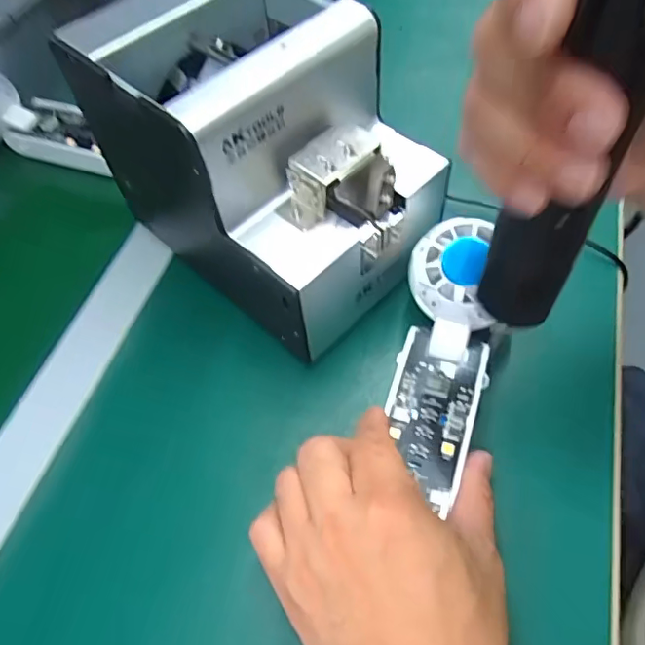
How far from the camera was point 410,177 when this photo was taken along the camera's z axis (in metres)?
0.333

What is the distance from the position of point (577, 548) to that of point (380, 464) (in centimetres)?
12.9

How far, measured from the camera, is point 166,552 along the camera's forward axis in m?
0.292

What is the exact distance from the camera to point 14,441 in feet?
1.110

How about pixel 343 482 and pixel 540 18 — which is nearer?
pixel 540 18

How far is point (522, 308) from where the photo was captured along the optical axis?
9.12 inches

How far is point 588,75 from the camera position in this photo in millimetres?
153

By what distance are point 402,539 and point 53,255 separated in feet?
2.003

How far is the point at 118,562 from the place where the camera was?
0.287m

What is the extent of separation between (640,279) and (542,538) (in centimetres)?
32.2

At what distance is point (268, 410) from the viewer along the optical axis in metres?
0.325

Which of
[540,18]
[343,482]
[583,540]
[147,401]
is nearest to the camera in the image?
[540,18]

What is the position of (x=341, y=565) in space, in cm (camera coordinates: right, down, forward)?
(0.7, 9.3, 21.1)

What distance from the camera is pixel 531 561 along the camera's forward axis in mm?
279

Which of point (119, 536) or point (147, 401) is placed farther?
point (147, 401)

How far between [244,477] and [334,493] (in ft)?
0.320

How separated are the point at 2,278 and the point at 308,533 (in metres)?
0.607

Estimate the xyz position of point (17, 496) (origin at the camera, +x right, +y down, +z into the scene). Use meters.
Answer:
(-0.182, 0.103, 0.330)

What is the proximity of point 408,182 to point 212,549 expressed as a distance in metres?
0.239

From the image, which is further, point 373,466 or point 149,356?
point 149,356

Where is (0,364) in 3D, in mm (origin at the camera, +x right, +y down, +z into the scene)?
(-400, 52, 685)

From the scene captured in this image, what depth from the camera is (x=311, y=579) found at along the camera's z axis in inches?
8.64

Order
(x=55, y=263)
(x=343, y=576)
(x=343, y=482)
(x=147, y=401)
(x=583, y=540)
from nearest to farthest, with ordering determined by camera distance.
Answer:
(x=343, y=576)
(x=343, y=482)
(x=583, y=540)
(x=147, y=401)
(x=55, y=263)
